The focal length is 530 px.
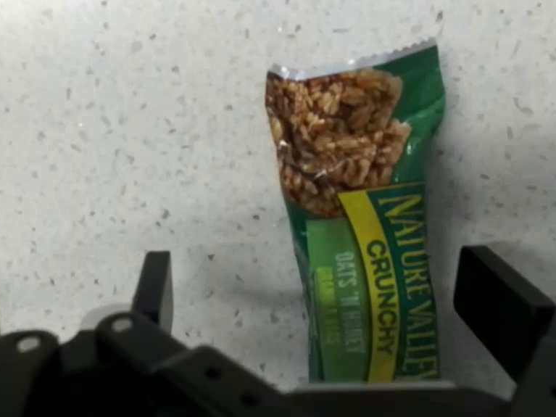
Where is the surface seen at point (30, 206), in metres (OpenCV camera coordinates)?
(-0.088, -0.001, 0.180)

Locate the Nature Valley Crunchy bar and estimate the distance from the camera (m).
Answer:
(365, 223), 0.153 m

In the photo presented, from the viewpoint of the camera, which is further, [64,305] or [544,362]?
[64,305]

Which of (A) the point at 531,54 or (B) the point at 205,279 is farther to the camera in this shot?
(B) the point at 205,279

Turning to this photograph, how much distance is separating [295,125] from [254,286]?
2.35 inches

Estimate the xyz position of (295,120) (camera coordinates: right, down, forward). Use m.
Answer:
(0.005, -0.026, 0.158)

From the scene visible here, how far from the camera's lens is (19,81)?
0.554 ft

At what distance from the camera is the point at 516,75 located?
16.5 cm

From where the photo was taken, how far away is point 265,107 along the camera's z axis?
0.521 feet

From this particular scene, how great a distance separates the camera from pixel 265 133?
0.561 ft

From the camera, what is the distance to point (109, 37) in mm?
165

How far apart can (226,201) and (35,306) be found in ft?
0.28

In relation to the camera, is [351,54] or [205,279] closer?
[351,54]

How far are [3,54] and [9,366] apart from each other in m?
0.12

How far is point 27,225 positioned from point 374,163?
0.12 meters

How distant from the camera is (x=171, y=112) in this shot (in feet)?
0.56

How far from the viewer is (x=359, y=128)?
0.15 m

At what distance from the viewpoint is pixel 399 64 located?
0.15m
